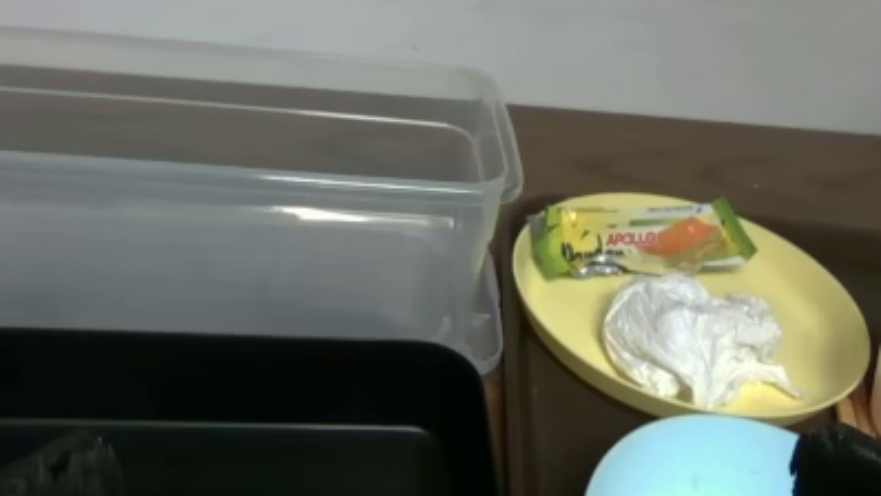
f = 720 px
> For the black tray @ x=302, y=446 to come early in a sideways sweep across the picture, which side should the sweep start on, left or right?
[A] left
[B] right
A
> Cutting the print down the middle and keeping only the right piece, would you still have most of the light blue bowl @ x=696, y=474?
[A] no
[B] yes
B
